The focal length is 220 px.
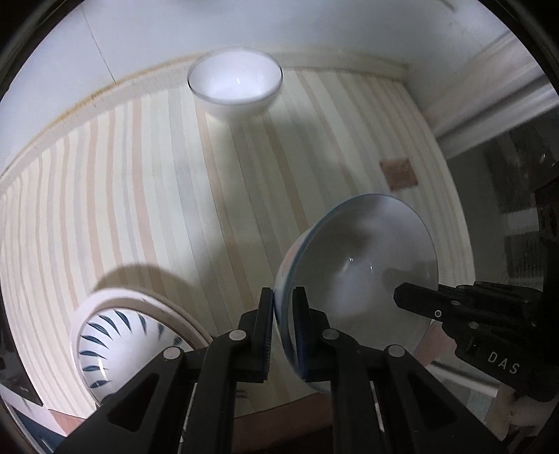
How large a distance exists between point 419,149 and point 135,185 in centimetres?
45.3

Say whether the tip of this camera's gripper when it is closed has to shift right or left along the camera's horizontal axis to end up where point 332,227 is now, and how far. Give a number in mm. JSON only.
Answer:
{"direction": "right", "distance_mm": 35}

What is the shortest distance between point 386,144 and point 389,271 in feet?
0.811

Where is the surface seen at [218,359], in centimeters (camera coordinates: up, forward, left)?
(-4.1, 6.1, 2.1)

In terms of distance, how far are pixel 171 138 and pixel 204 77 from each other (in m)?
0.093

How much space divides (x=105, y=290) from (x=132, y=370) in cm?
10.2

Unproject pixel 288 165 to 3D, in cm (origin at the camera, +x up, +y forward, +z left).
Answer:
(8.8, 25.3, -0.9)

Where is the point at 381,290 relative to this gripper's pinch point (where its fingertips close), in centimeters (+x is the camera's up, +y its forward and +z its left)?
(-0.5, 1.4, -7.5)

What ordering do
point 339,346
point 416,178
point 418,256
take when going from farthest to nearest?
point 416,178 → point 418,256 → point 339,346

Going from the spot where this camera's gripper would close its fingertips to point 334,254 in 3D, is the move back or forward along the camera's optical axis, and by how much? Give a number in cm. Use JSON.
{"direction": "forward", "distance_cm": 1.9}

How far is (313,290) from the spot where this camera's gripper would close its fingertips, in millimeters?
27

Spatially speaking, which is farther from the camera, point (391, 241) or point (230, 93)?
point (230, 93)

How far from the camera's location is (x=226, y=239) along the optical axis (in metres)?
0.229

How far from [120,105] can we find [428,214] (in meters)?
0.520

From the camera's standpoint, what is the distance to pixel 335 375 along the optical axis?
0.188 feet

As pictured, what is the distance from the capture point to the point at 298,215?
0.248 metres

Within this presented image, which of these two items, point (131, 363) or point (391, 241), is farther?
point (131, 363)

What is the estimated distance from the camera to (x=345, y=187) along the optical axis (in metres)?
0.265

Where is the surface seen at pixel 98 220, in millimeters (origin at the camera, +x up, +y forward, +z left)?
(20, 196, 230)

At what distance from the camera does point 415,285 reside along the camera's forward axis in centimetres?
13.2

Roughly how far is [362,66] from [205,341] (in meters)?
0.488

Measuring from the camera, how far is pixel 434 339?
26.9 centimetres

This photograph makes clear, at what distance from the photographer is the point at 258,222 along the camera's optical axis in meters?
0.238

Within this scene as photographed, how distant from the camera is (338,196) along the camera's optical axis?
0.859ft

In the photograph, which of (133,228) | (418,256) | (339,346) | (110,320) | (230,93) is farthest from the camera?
(230,93)

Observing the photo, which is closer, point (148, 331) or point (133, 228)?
point (148, 331)

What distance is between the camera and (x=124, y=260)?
201mm
